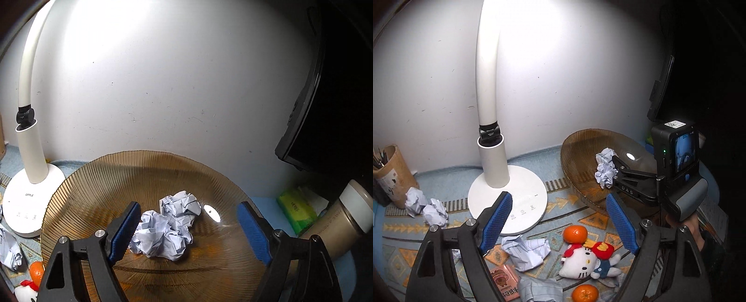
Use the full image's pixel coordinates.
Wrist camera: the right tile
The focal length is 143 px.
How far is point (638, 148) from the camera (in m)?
0.36
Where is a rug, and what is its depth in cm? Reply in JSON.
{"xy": [443, 176], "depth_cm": 25.7}
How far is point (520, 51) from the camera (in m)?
0.19
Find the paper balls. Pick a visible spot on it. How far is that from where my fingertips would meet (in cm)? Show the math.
Where the fingertips would meet: at (557, 192), depth ≈ 13.1 cm
Paper balls: at (604, 168), depth ≈ 31.7 cm
Ahead = object depth − fingertip depth = 31.7 − 13.1 = 18.6 cm
Right of the fingertips ≈ 10.9 cm
Down from the fingertips ≈ -0.4 cm
Total distance = √(ahead² + right² + down²) = √(18.6² + 10.9² + (-0.4)²) = 21.6 cm
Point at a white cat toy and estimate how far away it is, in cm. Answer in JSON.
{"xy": [583, 261], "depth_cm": 15.9}
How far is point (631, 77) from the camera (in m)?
0.32
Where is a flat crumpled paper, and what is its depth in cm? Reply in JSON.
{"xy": [526, 250], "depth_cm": 17.5}
